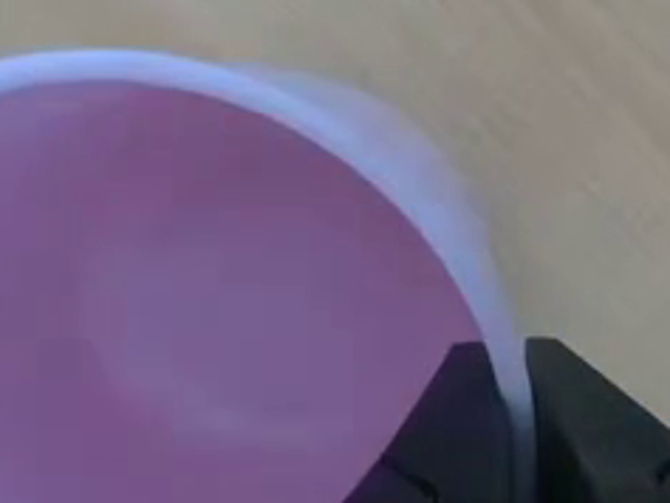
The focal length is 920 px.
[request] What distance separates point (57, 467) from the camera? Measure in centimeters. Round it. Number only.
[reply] 14
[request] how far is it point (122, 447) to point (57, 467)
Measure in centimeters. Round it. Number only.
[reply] 1
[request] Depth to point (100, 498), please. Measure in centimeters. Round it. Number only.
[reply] 14
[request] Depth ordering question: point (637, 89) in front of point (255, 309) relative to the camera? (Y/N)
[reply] N
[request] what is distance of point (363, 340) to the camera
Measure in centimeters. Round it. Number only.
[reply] 15
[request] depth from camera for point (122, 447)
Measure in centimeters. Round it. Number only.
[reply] 15
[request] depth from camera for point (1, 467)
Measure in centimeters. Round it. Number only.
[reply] 13
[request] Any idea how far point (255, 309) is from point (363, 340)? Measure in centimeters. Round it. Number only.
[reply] 2
